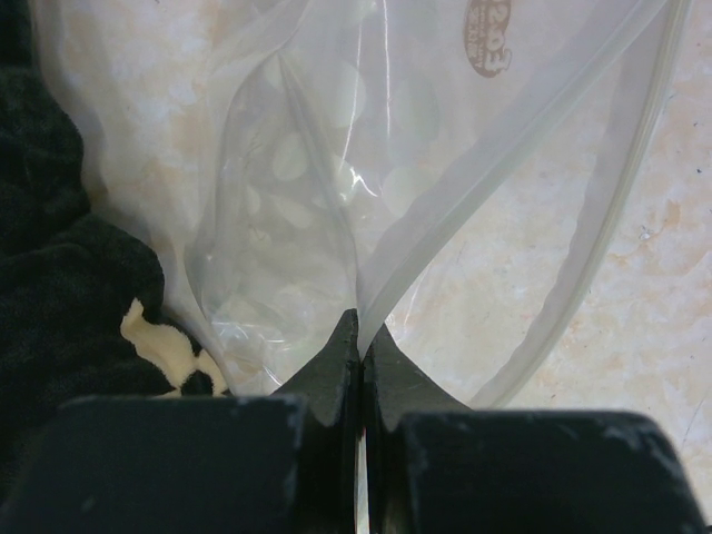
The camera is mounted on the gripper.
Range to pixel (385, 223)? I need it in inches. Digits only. 13.2
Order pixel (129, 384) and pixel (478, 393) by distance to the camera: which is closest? pixel (129, 384)
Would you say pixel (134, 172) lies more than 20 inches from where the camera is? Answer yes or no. no
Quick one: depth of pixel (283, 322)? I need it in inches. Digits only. 13.6
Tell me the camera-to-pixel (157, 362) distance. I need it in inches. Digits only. 11.3
